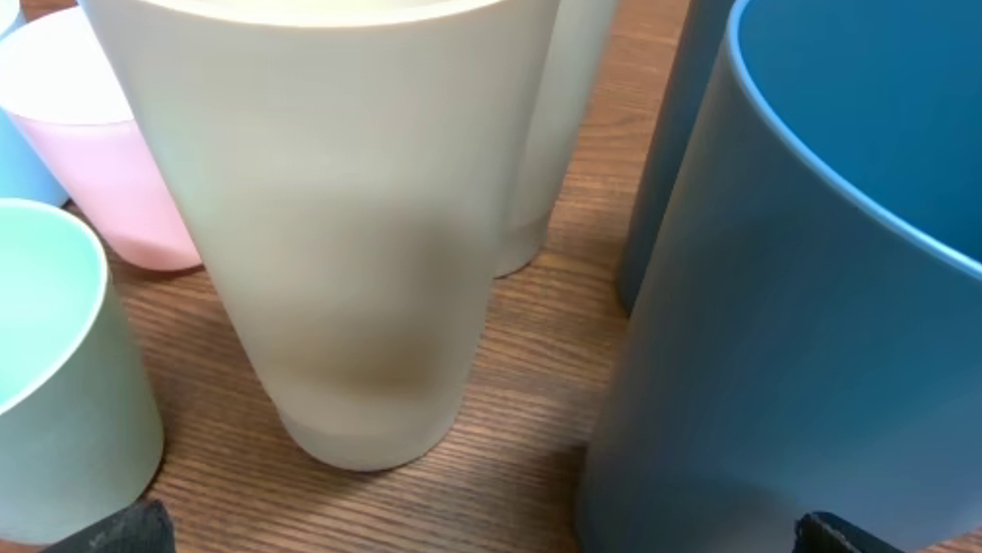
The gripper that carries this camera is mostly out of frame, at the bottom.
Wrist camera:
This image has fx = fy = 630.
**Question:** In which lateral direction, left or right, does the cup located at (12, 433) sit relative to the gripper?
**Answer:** Left

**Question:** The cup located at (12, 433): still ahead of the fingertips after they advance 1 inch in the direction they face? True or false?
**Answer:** True

